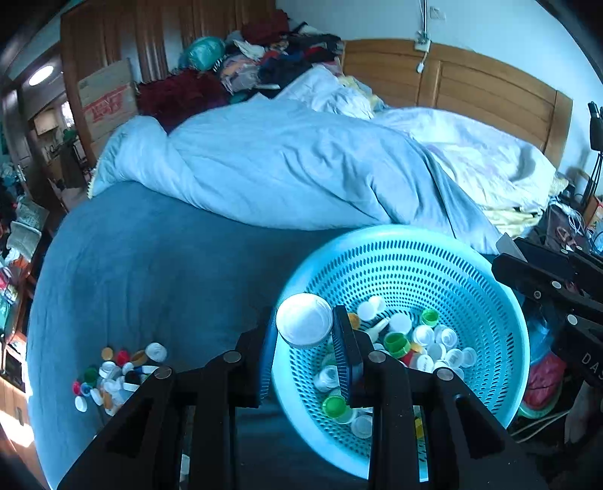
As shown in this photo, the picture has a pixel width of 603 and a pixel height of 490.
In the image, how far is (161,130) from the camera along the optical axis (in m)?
0.740

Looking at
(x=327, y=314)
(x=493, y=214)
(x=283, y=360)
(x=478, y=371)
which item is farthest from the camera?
(x=493, y=214)

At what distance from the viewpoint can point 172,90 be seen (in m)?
1.039

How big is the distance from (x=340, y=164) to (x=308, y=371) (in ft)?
1.464

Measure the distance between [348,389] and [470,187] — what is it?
0.611 metres

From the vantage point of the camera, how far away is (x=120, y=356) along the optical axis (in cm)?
29.9

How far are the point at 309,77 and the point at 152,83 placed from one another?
111.6cm

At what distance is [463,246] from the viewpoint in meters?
0.309

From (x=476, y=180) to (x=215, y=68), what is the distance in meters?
1.740

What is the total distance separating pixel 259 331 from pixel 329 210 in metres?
0.452

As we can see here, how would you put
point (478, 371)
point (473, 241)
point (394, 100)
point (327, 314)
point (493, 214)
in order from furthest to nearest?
1. point (394, 100)
2. point (493, 214)
3. point (473, 241)
4. point (478, 371)
5. point (327, 314)

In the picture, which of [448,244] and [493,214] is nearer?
[448,244]

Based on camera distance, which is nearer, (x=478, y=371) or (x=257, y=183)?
(x=478, y=371)

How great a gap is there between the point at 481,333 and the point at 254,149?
0.742 meters

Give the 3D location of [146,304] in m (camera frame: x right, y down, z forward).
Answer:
(-0.324, 0.103, 0.393)

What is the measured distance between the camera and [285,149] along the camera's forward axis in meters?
0.622

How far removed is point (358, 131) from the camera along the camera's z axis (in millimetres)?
590

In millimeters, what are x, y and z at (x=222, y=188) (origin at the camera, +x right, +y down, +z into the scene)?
(-210, -176, 566)

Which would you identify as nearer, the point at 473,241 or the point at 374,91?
the point at 473,241

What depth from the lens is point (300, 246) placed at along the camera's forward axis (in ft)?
1.637

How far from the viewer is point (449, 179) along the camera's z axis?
1.495 ft

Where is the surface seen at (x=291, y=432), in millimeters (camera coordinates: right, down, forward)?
(-15, 235, 241)

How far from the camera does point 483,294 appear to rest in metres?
0.284
